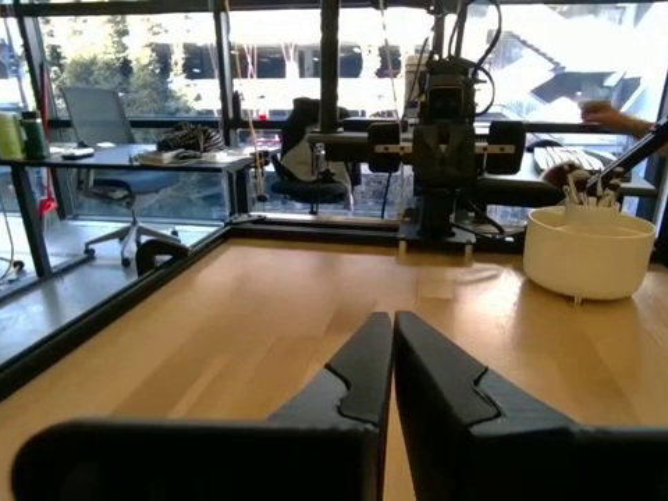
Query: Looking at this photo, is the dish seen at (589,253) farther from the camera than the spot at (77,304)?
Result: No.
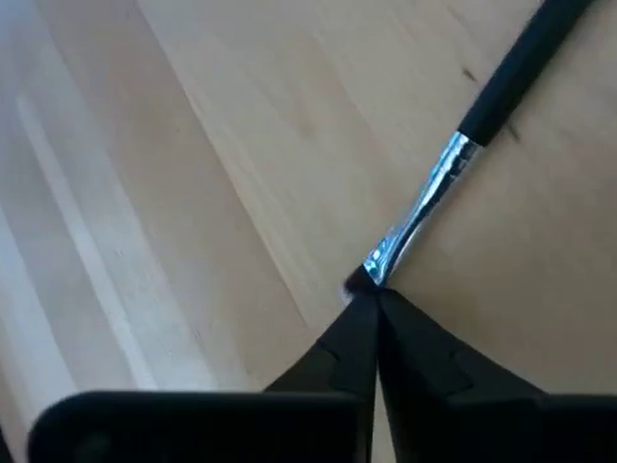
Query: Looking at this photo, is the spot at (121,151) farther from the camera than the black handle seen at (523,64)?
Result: Yes.
